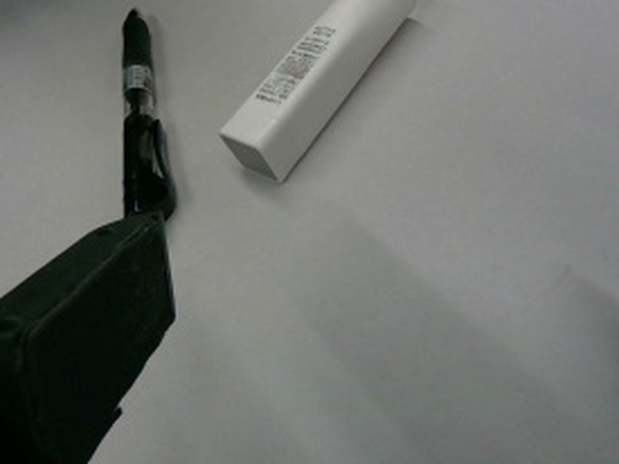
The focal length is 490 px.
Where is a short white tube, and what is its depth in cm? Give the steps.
Location: (273, 127)
Opposite edges: (297, 45), (350, 90)
Apparent span = √((350 − 297)² + (90 − 45)²) = 70 px
Physical span ≈ 2.3 cm
Depth = focal length × physical span / apparent span = 490 × 2.3 / 70 = 16.1 cm
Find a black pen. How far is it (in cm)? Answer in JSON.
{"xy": [149, 181], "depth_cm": 16.3}
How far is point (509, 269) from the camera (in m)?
0.12
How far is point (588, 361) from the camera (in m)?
0.11
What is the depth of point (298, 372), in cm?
12.1
